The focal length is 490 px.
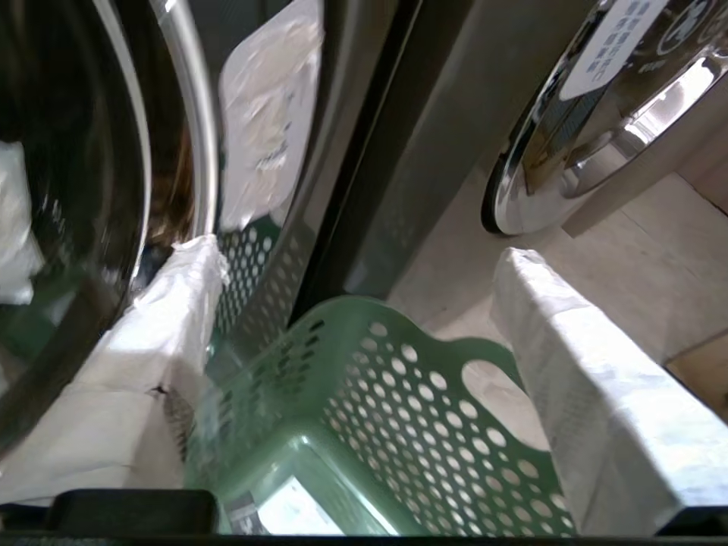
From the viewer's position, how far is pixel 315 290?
45.7cm

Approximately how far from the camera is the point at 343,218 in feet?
1.25

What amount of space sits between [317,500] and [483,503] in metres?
0.24

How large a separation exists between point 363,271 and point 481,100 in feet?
0.60

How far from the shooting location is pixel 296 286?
0.37 m

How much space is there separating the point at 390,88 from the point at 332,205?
0.353 ft

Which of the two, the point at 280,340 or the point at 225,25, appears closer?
the point at 225,25

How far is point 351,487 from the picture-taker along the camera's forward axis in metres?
0.66

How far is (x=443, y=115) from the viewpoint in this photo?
308mm

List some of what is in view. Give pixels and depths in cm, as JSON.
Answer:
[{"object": "green laundry basket", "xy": [437, 425], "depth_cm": 51.6}]

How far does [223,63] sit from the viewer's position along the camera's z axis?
145mm

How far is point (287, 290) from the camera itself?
35.8cm

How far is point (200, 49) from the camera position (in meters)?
0.14

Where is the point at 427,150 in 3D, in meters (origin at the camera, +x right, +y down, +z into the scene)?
(0.040, -0.081, 0.330)

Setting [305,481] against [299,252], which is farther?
[305,481]

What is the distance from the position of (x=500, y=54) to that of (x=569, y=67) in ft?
0.16

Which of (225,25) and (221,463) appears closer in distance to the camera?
(225,25)

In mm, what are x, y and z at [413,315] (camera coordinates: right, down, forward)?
(59, 53, 620)
